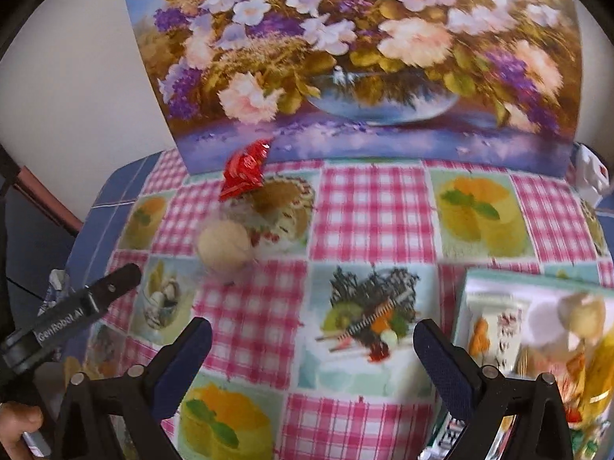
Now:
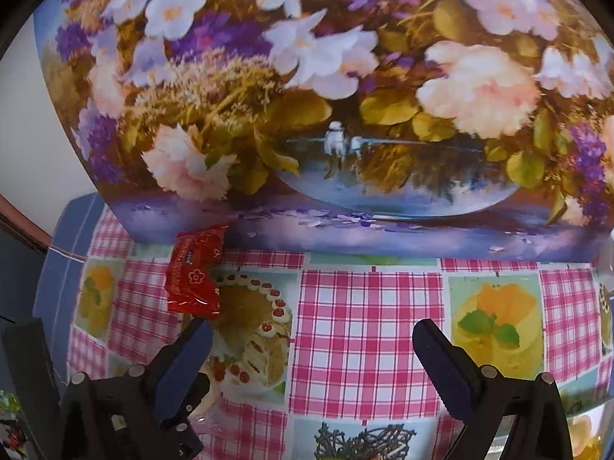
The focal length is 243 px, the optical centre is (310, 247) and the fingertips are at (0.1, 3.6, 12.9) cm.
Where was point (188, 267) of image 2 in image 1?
[245, 156]
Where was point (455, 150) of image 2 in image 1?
[407, 75]
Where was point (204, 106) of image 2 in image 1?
[267, 60]
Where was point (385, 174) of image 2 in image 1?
[369, 93]
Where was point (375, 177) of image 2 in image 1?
[364, 96]
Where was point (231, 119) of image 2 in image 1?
[281, 67]
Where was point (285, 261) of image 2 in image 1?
[311, 165]
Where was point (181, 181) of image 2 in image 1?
[244, 110]
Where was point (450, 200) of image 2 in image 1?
[413, 108]
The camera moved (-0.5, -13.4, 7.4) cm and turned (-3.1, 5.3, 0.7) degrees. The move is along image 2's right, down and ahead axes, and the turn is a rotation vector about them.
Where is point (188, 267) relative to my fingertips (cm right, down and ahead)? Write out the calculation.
Match in image 1: (245, 156)
Lens distortion: too large to triangulate
Depth: about 17.4 cm
Right of the camera: about -9.6 cm
Down from the camera: about 1.6 cm
Offset = (right, down, depth) - fingertips = (-9.6, 1.6, 17.4) - (0.1, 3.6, 12.9) = (-9.7, -2.0, 4.5) cm
Between the fingers? no
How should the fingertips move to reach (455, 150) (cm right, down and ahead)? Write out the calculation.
Match in image 1: (407, 75)
Lens distortion: too large to triangulate
Depth: about 11.8 cm
Right of the camera: about 8.6 cm
Down from the camera: about -5.8 cm
Offset = (right, down, depth) - fingertips = (8.6, -5.8, 11.8) - (0.1, 3.6, 12.9) = (8.5, -9.4, -1.1) cm
Between the fingers? no
